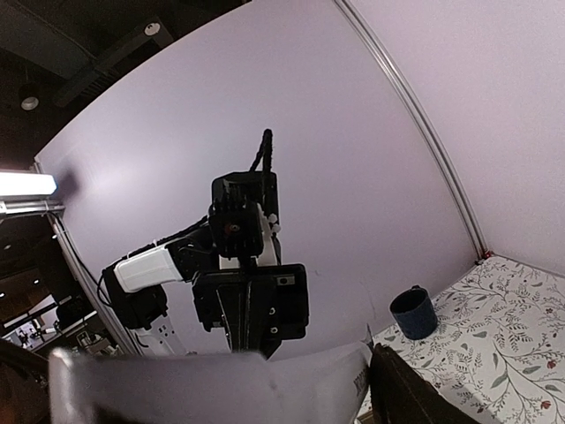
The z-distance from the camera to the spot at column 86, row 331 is 82.2 centimetres.
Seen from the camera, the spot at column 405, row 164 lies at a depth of 72.6 centimetres.
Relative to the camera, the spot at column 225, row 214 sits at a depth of 20.0 centimetres.
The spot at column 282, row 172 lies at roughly 72.3 centimetres from the camera.
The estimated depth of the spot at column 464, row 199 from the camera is 70.8 centimetres.
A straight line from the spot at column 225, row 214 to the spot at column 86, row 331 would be 98.0 centimetres long.
